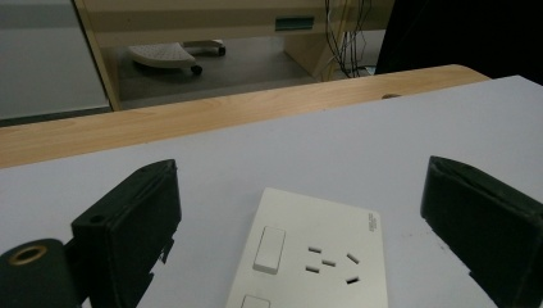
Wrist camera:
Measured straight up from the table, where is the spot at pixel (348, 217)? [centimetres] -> 2.4 cm.
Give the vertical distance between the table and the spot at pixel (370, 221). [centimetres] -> 2.4 cm.
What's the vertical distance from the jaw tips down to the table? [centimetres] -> 9.7 cm.
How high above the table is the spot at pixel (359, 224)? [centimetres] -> 2.4 cm.
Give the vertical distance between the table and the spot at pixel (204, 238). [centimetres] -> 0.0 cm.
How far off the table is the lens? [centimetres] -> 17.5 cm.
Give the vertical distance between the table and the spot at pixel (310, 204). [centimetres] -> 2.4 cm.
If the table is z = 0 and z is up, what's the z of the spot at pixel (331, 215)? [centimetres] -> 2.4 cm.
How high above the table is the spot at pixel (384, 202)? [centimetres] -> 0.0 cm.
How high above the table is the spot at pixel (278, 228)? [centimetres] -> 2.4 cm.
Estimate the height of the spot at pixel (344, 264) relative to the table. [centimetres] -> 2.3 cm.
